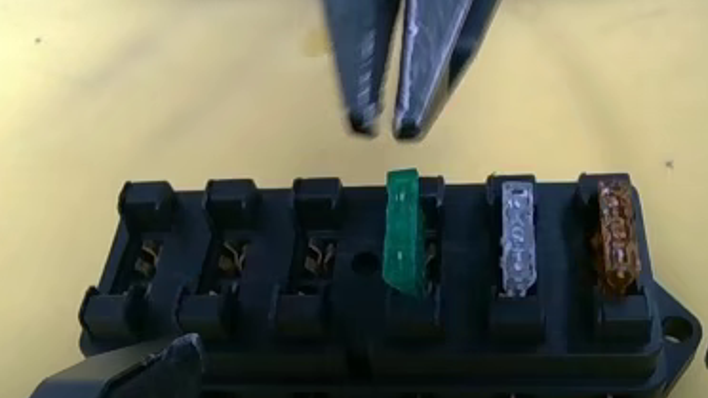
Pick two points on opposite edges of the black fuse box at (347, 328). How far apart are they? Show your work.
Real size ≈ 10.2 cm
Opposite edges: (82, 328), (699, 328)
Apparent size = 699 − 82 = 617 px
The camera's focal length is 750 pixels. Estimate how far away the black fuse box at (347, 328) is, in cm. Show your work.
Depth = focal length × real size / apparent size = 750 × 10.2 / 617 = 12.4 cm
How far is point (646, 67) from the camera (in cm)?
17.9
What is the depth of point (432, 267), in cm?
11.6
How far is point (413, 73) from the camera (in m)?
0.080
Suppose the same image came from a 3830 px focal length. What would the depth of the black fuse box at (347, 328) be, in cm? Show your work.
Depth = focal length × real size / apparent size = 3830 × 10.2 / 617 = 63.3 cm
